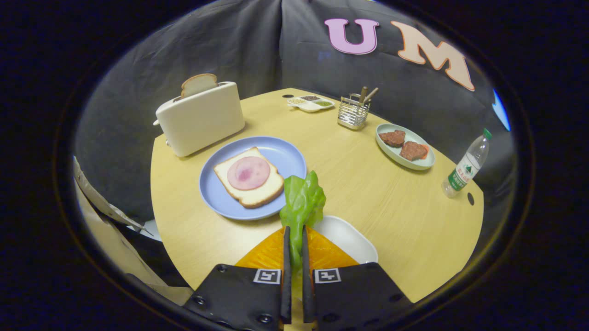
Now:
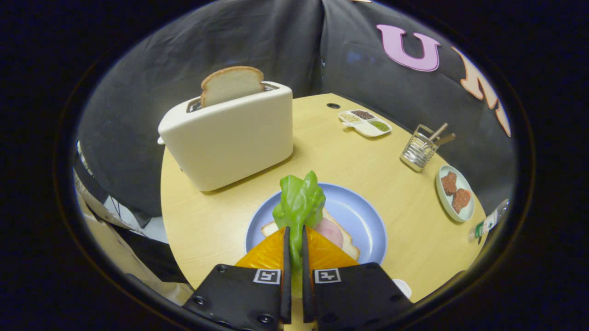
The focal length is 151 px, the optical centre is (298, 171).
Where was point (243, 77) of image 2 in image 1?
[204, 79]
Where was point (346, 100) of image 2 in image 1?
[300, 90]
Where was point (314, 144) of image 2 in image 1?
[264, 121]
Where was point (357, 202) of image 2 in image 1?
[284, 147]
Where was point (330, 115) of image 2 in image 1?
[282, 102]
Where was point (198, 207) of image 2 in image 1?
[178, 169]
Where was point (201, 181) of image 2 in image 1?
[180, 147]
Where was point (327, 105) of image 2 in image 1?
[283, 96]
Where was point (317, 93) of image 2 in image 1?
[278, 89]
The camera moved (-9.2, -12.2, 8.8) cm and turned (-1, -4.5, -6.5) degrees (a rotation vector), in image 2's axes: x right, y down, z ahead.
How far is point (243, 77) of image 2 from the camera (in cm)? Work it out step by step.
Match in image 1: (204, 79)
Lens distortion: too large to triangulate
Depth ≈ 14.9 cm
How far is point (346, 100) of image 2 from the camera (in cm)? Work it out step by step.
Match in image 1: (300, 90)
Lens distortion: too large to triangulate
Depth ≈ 59.2 cm
